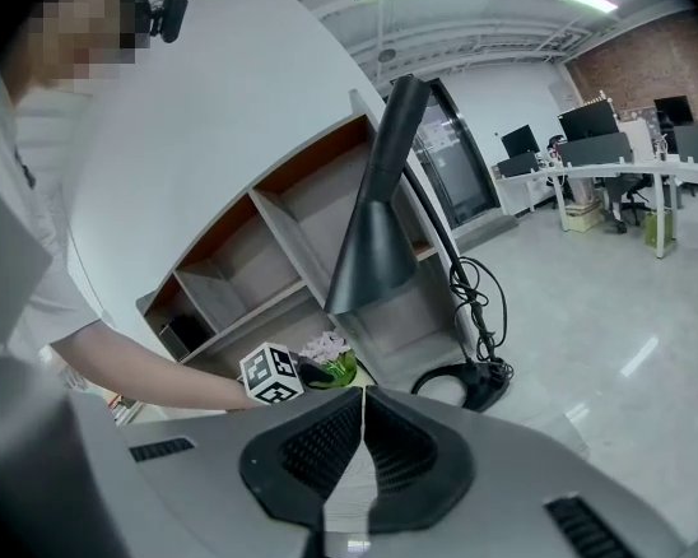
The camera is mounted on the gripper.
**Range to the flowers seen at <326, 350>, in cm?**
45 cm

**How do the spot at <426, 217> and the spot at <200, 307> compare, which is closer to the camera?**
the spot at <426, 217>

**How much distance separates the camera from the spot at <530, 412>, in cm?**
20 cm

**How far from the camera would you say the spot at <366, 325> is, in cm?**
55 cm

